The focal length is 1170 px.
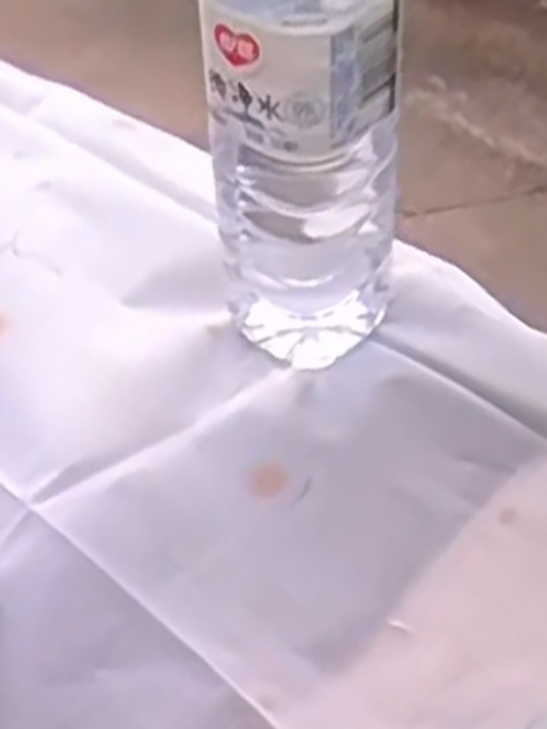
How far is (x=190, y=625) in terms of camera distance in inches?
14.54

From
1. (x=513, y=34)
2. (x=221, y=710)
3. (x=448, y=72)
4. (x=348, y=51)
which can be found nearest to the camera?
(x=221, y=710)

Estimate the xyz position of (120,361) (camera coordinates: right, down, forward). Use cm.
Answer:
(-6.2, -0.1, 47.4)

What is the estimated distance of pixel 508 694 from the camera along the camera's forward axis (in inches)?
14.48

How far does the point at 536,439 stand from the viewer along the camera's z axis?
0.437 m

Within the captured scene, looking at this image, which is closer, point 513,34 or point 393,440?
point 393,440

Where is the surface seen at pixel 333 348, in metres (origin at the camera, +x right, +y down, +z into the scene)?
(0.025, -0.006, 0.491)

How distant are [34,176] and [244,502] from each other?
21.2 cm

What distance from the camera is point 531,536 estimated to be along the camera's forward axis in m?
0.414

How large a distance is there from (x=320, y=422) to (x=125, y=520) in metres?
0.089

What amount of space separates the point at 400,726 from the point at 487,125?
4.748 ft

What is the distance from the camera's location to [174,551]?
393 millimetres

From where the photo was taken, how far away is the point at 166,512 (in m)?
0.412

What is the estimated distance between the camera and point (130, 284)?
1.658 ft

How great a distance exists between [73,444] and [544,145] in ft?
4.452

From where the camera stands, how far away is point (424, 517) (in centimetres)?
41.8

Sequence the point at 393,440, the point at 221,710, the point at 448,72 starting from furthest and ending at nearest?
1. the point at 448,72
2. the point at 393,440
3. the point at 221,710

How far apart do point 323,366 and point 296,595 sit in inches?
4.64

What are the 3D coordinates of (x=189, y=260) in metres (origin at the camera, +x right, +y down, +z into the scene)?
(-0.037, -0.044, 0.506)

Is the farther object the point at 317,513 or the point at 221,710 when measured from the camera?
the point at 317,513

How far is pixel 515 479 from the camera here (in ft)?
1.400

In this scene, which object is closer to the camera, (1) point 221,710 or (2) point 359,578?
(1) point 221,710

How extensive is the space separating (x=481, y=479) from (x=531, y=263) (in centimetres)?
111.3
